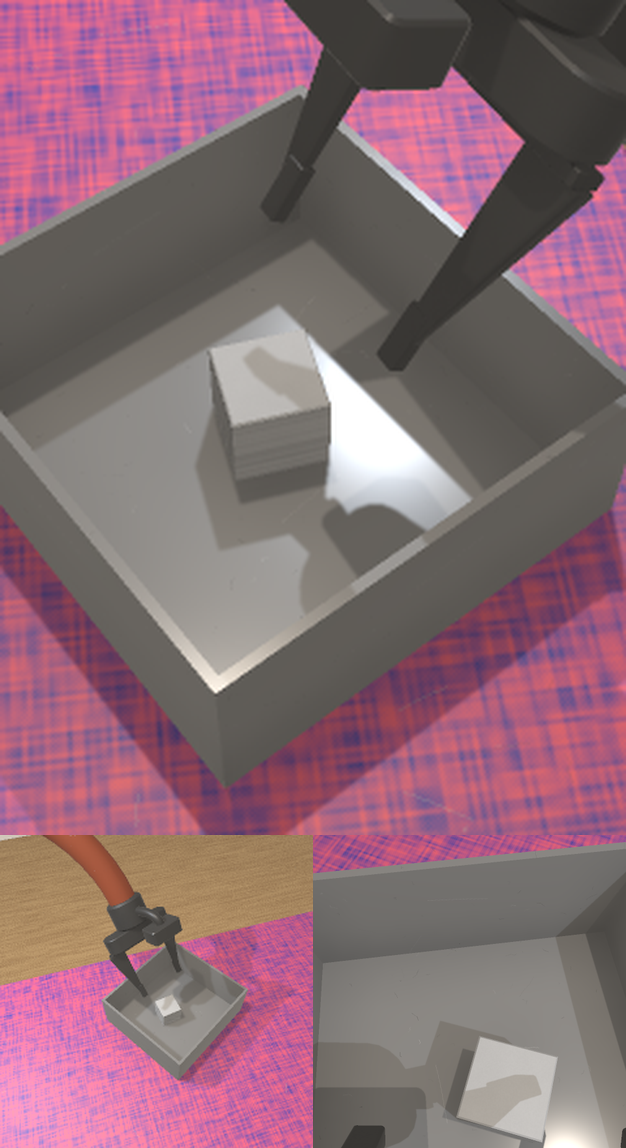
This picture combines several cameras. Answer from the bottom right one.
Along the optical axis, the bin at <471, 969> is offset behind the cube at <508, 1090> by 66mm.
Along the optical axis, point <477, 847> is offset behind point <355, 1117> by 78mm.
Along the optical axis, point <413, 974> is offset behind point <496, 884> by 45mm.
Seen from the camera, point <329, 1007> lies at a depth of 210mm.
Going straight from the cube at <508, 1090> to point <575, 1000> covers 82mm.
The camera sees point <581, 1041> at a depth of 197mm.
